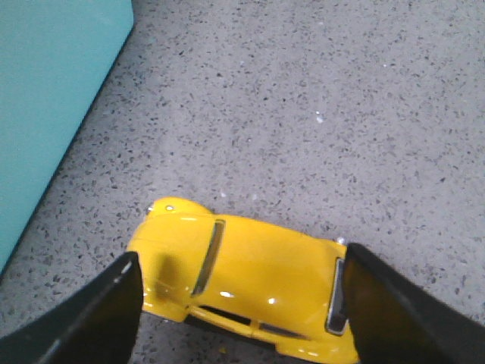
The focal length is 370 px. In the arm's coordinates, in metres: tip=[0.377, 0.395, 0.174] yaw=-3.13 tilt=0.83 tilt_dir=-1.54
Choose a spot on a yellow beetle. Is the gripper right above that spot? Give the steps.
Yellow beetle: pixel (261, 280)
Where the gripper would land: (250, 283)
Gap right in the image ≈ 0.003 m
Gap up in the image ≈ 0.000 m
Image right, in the arm's axes = (cos(yaw), sin(yaw)) = (cos(-3.13), sin(-3.13)) = (-1.000, -0.012)
Image up, in the arm's axes = (-sin(yaw), cos(yaw)) = (0.012, -1.000)
Move = gap right × image right + gap up × image up = 0.003 × (-1.000, -0.012) + 0.000 × (0.012, -1.000) = (-0.003, 0.000) m
New position = tip + move = (0.377, 0.395) + (-0.003, 0.000) = (0.374, 0.395) m
Length of the move = √((-0.003)² + 0.000²) = 0.003 m
Lined up (within 0.02 m)? 0.003 < 0.02, so yes
